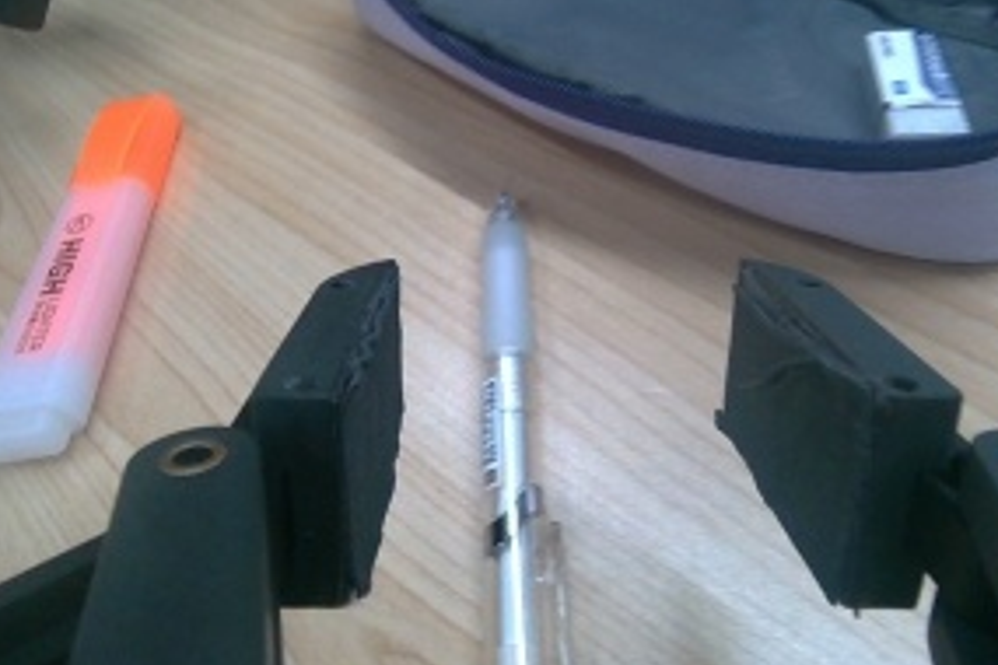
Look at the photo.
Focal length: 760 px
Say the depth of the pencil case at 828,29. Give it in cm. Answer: 22.4 cm.
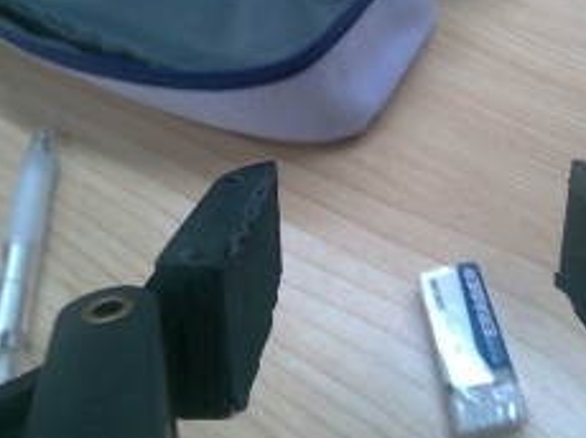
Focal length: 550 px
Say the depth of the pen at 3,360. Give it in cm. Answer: 15.1 cm.
